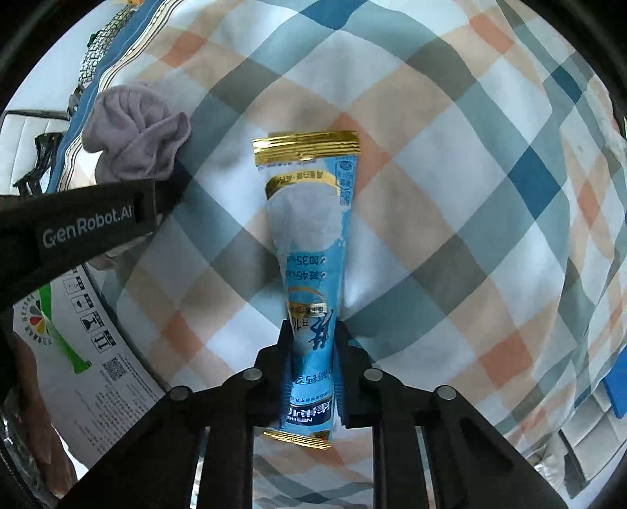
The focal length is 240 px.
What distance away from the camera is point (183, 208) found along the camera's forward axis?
0.11 m

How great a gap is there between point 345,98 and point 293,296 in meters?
0.08

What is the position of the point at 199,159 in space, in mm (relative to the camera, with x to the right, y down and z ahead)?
(-54, -50, 98)

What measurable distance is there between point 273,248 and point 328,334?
4.3cm

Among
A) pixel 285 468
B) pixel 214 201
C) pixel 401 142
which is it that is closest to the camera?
pixel 401 142

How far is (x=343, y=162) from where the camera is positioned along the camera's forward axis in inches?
3.34

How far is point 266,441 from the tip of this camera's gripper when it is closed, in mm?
94

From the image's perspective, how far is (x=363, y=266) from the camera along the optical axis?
0.10 metres

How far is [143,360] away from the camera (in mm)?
140

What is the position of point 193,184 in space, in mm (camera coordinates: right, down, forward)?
(-57, -39, 102)

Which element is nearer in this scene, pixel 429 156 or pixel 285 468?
pixel 429 156

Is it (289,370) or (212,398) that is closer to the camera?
(212,398)

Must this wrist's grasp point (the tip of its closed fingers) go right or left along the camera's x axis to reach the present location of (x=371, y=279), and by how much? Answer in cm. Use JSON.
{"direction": "right", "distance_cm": 2.3}

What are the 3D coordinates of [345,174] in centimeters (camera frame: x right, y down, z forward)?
(1.3, -3.4, 8.6)

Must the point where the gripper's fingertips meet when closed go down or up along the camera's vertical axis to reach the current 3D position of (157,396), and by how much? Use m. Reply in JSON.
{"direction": "down", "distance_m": 0.058}

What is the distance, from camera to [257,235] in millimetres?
102

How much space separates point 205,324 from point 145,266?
2.06 inches

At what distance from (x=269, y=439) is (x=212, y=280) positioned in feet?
0.38

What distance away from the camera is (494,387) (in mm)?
100

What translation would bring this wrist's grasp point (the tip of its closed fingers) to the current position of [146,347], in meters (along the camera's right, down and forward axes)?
(-0.118, 0.022, 0.006)

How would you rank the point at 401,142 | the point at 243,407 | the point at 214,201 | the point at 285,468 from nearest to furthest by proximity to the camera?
the point at 243,407
the point at 401,142
the point at 214,201
the point at 285,468

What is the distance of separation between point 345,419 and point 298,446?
10.1cm

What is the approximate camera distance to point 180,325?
0.12 m

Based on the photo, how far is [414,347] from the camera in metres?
0.10

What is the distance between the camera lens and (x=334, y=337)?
0.10 m

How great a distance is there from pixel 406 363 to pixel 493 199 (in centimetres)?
8.6
